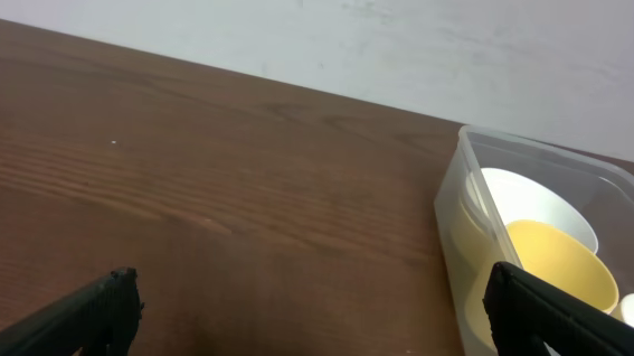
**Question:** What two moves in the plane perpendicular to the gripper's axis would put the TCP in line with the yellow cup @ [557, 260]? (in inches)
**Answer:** right 7.4 in / down 4.5 in

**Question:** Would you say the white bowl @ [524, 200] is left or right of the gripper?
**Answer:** right

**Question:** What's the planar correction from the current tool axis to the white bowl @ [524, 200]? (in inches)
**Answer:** right 9.0 in / down 5.3 in

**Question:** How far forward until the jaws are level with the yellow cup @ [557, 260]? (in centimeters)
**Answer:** roughly 13.5 cm

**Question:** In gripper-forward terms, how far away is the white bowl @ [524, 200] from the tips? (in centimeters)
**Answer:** roughly 24.6 cm

